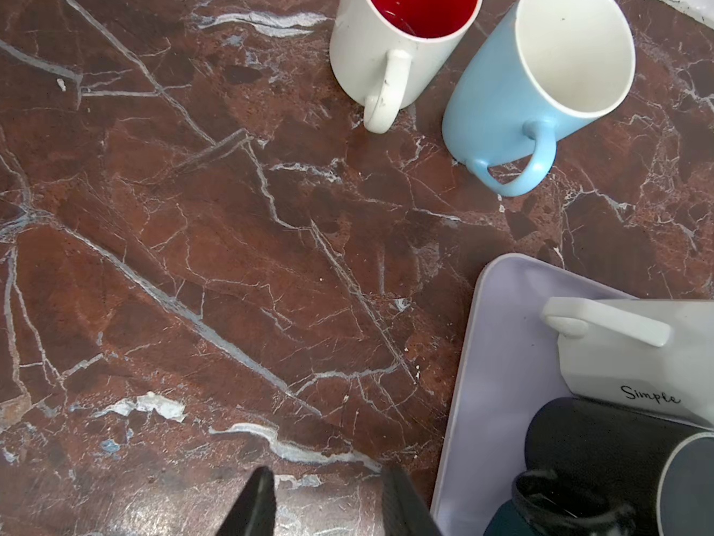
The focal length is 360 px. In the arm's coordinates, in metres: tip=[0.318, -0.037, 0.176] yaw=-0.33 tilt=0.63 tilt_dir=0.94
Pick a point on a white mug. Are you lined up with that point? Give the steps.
White mug: at (704, 362)
Going straight down, the gripper lands at: (275, 392)
Offset right in the image ≈ 0.234 m
Offset up in the image ≈ 0.022 m
Image right, in the arm's axes = (cos(yaw), sin(yaw)) = (cos(-0.33), sin(-0.33)) = (0.946, -0.324)
Image up, in the arm's axes = (-sin(yaw), cos(yaw)) = (0.324, 0.946)
Move = offset right × image right + offset up × image up = 0.234 × (0.946, -0.324) + 0.022 × (0.324, 0.946) = (0.228, -0.055) m
Target = tip + move = (0.318, -0.037) + (0.228, -0.055) = (0.546, -0.092) m
Distance to move = √(0.228² + (-0.055)²) = 0.235 m
Lined up (within 0.02 m)? 0.235 ≥ 0.02, so no
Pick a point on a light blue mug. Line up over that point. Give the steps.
Light blue mug: at (550, 71)
Going straight down, the gripper lands at: (275, 392)
Offset right in the image ≈ 0.186 m
Offset up in the image ≈ 0.211 m
Image right, in the arm's axes = (cos(yaw), sin(yaw)) = (cos(-0.33), sin(-0.33)) = (0.946, -0.324)
Image up, in the arm's axes = (-sin(yaw), cos(yaw)) = (0.324, 0.946)
Move = offset right × image right + offset up × image up = 0.186 × (0.946, -0.324) + 0.211 × (0.324, 0.946) = (0.244, 0.139) m
Target = tip + move = (0.318, -0.037) + (0.244, 0.139) = (0.562, 0.102) m
Distance to move = √(0.244² + 0.139²) = 0.281 m
Lined up before moving (within 0.02 m)? 0.281 ≥ 0.02, so no
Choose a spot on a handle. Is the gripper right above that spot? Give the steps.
Handle: at (382, 105)
Going straight down, the gripper lands at: (275, 392)
Offset right in the image ≈ 0.061 m
Offset up in the image ≈ 0.175 m
Image right, in the arm's axes = (cos(yaw), sin(yaw)) = (cos(-0.33), sin(-0.33)) = (0.946, -0.324)
Image up, in the arm's axes = (-sin(yaw), cos(yaw)) = (0.324, 0.946)
Move = offset right × image right + offset up × image up = 0.061 × (0.946, -0.324) + 0.175 × (0.324, 0.946) = (0.114, 0.146) m
Target = tip + move = (0.318, -0.037) + (0.114, 0.146) = (0.432, 0.109) m
Distance to move = √(0.114² + 0.146²) = 0.185 m
Lined up (within 0.02 m)? 0.185 ≥ 0.02, so no
